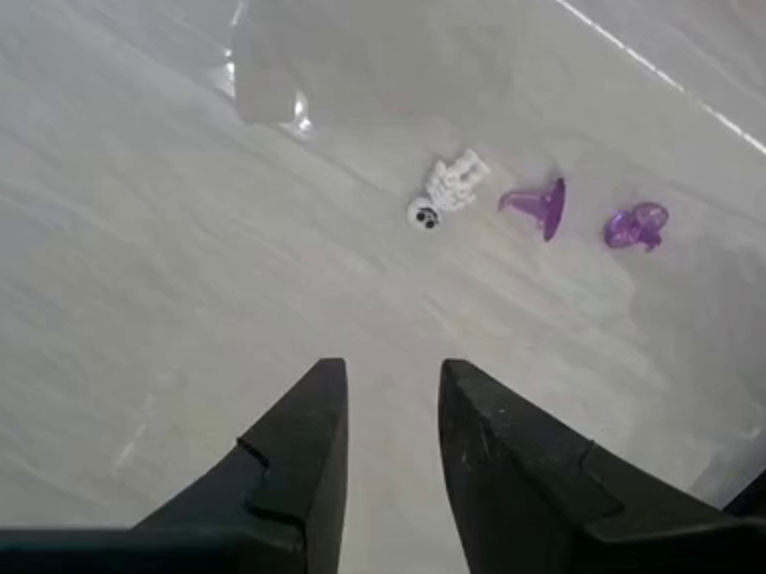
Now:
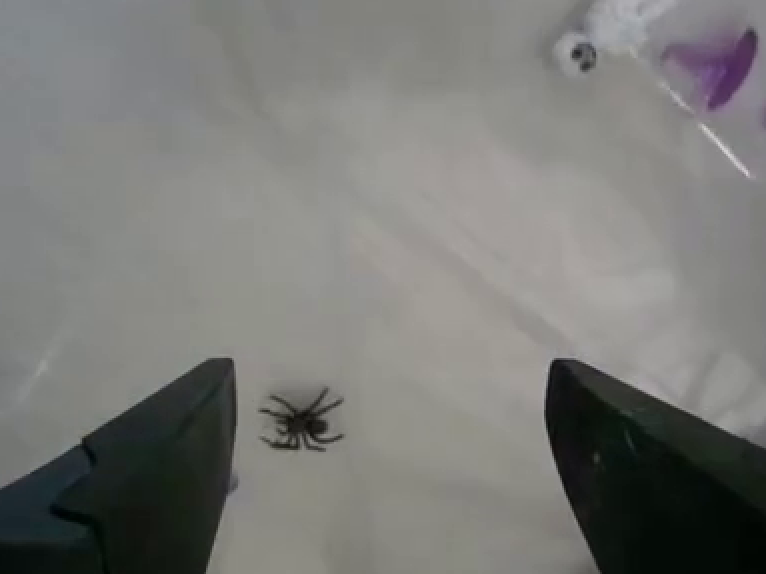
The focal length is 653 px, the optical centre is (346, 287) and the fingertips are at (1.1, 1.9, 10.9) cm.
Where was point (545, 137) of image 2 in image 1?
[417, 275]
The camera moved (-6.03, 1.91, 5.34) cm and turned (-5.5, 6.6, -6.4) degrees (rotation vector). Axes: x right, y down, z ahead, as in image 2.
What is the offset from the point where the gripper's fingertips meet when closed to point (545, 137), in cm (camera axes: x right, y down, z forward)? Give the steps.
Same point in image 1: (417, 275)
Lens distortion: small
Corrected for the turn = (417, 275) rotated by (5.5, -6.6, 6.4) degrees = (346, 216)
Parallax in x = 346 - 545 = -199 px
Pixels from centre = 346 - 346 = 0 px
Depth = (focal length * move right - pixels from centre * move ahead) / parallax = (653 * (-6.03) - 0 * 5.34) / (-199) = (-3937.59 - 0) / (-199) = -3937.59 / (-199) = 19.8 cm
Right of the camera = (x - centre x) * depth / focal length = (545 - 346) * 19.8 / 653 = 6.0 cm
Down from the camera = (y - centre y) * depth / focal length = (137 - 287) * 19.8 / 653 = -4.5 cm
Offset = (right, down, depth) - fingertips = (6.0, -4.5, 19.8) - (1.1, 1.9, 10.9) = (4.9, -6.4, 8.9) cm
Between the fingers? no
